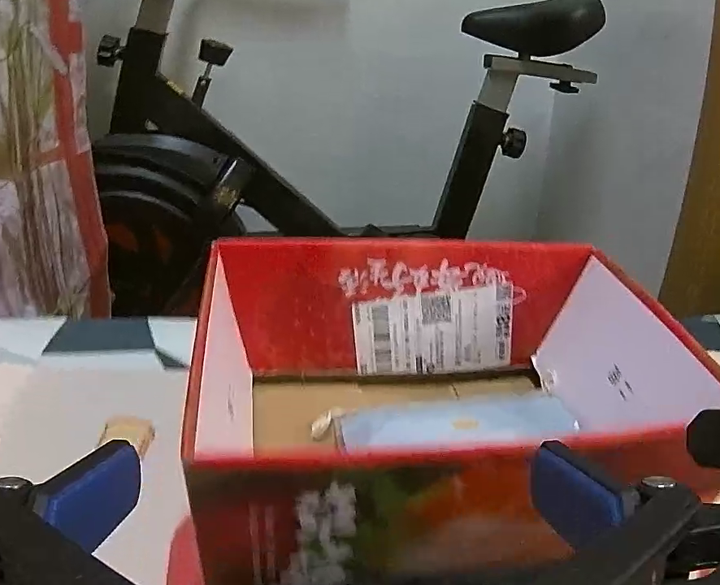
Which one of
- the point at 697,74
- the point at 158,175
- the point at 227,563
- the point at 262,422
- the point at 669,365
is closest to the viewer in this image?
the point at 227,563

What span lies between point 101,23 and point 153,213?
36.3 cm

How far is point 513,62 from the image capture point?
2.774ft

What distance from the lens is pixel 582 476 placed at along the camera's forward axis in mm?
111

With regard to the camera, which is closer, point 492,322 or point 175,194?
point 492,322

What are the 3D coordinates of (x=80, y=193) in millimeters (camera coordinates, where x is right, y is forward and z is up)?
(-360, 717, 128)

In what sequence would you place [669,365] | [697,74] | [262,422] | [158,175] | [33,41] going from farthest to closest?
[158,175] → [697,74] → [33,41] → [262,422] → [669,365]

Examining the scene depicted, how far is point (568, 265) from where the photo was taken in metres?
0.435

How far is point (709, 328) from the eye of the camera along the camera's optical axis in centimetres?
56.9

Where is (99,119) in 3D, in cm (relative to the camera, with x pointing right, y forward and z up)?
(-40.8, 86.7, 27.5)

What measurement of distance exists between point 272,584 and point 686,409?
0.800 ft

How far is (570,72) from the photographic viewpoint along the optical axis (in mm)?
839

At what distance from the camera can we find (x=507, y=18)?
31.47 inches

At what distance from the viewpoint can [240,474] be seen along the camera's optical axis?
22.1 cm

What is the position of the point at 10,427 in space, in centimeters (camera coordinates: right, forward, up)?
(-24.6, 37.1, -9.5)

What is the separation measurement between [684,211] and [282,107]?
2.346 ft

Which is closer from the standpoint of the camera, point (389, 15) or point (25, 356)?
point (25, 356)

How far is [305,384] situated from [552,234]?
87.8 cm

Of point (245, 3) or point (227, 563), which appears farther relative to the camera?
point (245, 3)

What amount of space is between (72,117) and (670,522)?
0.774 m

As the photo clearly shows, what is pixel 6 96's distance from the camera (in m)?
0.512

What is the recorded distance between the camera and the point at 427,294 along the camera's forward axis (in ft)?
1.409

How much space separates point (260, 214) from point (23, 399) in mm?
571
